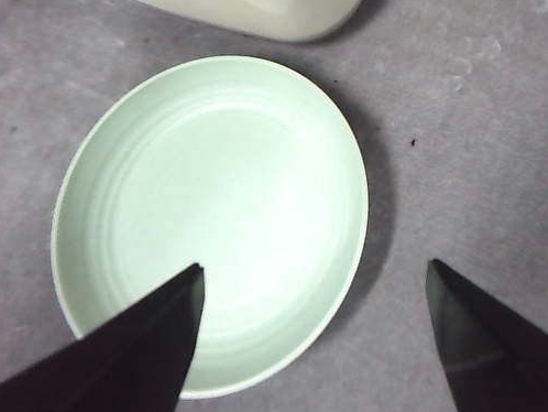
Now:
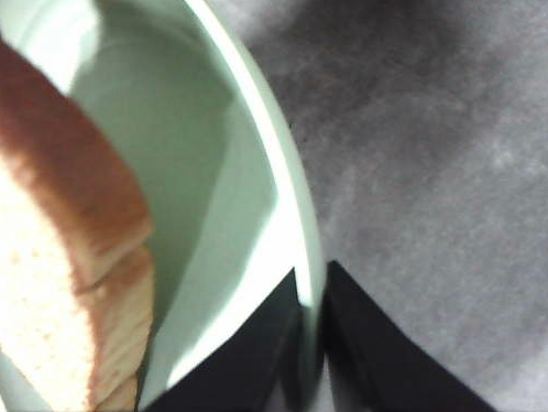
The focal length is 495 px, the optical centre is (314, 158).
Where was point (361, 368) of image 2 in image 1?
on the gripper
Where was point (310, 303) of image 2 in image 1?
moved
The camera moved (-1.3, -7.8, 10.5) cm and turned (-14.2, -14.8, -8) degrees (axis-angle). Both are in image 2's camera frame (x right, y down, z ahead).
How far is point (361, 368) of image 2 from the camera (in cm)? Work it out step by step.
Match in image 1: it moves with the camera, so can't triangulate
Depth ≈ 7.6 cm
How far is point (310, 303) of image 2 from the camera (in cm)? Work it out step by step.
Match in image 1: it moved, so can't triangulate
Depth ≈ 9.8 cm
